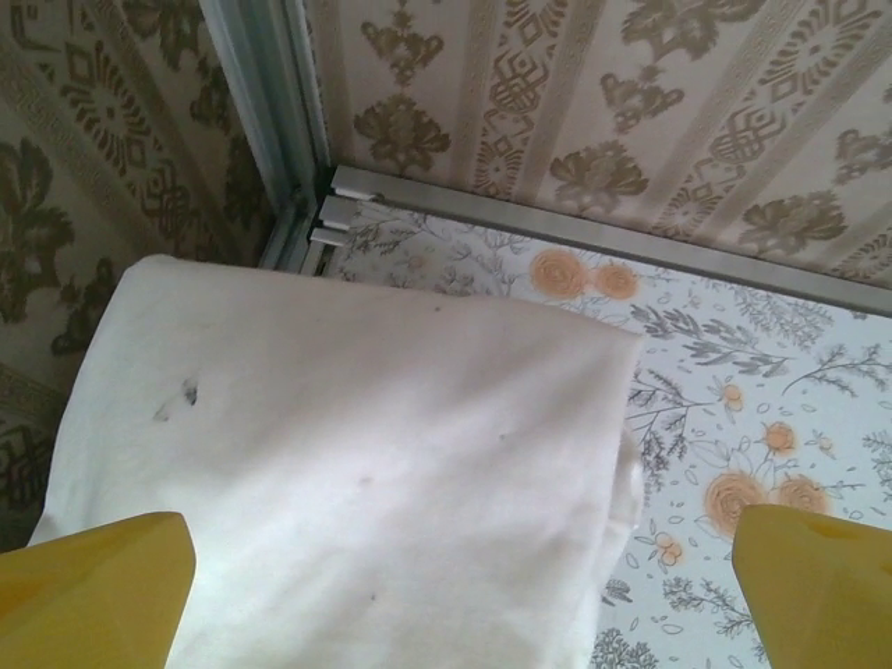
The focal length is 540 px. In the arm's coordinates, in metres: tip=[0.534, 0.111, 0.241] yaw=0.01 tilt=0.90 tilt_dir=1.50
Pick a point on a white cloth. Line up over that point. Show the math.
White cloth: pixel (400, 487)
Spot straight below the gripper: (435, 560)
Gap right in the picture ~ -0.011 m
Gap up in the picture ~ 0.021 m
Picture right, in the arm's axes = (cos(yaw), sin(yaw)) = (cos(0.01), sin(0.01)) = (1.000, 0.010)
Picture up, in the arm's axes = (-sin(yaw), cos(yaw)) = (-0.010, 1.000)
Move = gap right * picture right + gap up * picture up = -0.011 * (1.000, 0.010) + 0.021 * (-0.010, 1.000) = (-0.011, 0.021) m
Target = tip + move = (0.534, 0.111) + (-0.011, 0.021) = (0.523, 0.132) m
Length of the move = sqrt((-0.011)**2 + 0.021**2) = 0.024 m
Lined up before the move (within 0.02 m)? 0.024 >= 0.02, so no
